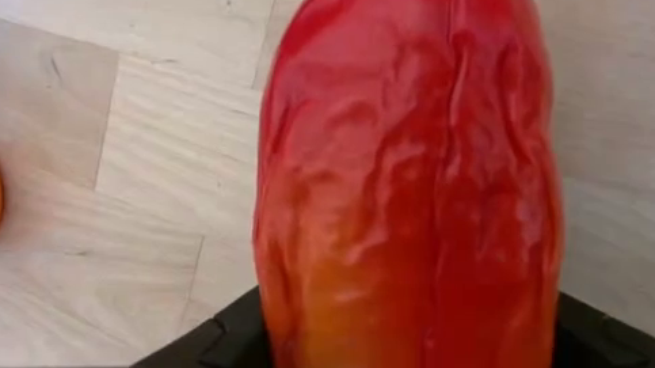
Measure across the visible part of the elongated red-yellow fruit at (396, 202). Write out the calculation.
Physical span ~ 4.5 cm
Edge pixels: (258, 202), (559, 202)
Span in the image = 559 - 258 = 301 px
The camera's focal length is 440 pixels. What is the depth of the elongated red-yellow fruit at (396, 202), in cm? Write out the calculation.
Depth = focal length * physical span / span in the image = 440 * 4.5 / 301 = 6.6 cm
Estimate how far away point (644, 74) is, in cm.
9.6
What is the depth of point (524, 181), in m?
0.060
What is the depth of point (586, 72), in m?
0.100
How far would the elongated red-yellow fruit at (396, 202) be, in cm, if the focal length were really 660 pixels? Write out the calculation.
Depth = focal length * physical span / span in the image = 660 * 4.5 / 301 = 9.9 cm
